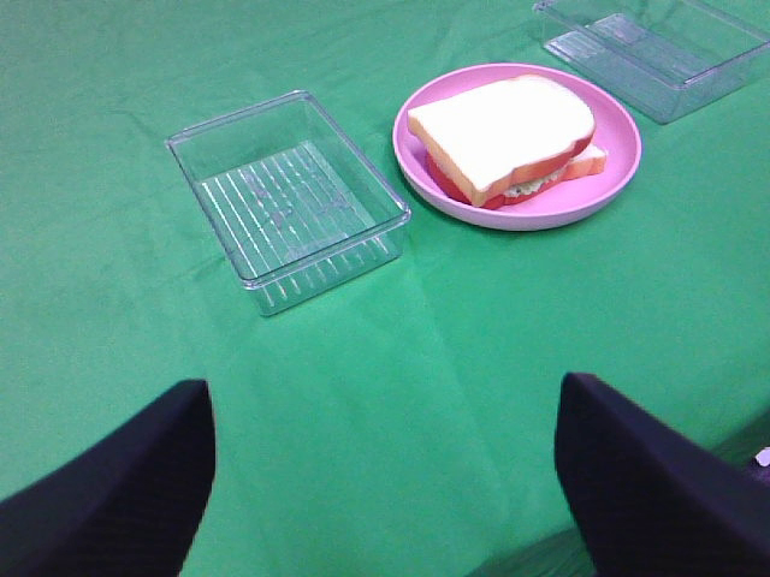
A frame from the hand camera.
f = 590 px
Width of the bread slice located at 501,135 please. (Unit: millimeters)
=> around 140 millimeters
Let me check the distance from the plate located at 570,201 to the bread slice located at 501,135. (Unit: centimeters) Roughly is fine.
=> around 8 centimeters
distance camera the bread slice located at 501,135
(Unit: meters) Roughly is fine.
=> around 0.49 meters
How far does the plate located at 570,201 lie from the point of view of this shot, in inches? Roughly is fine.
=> around 20 inches
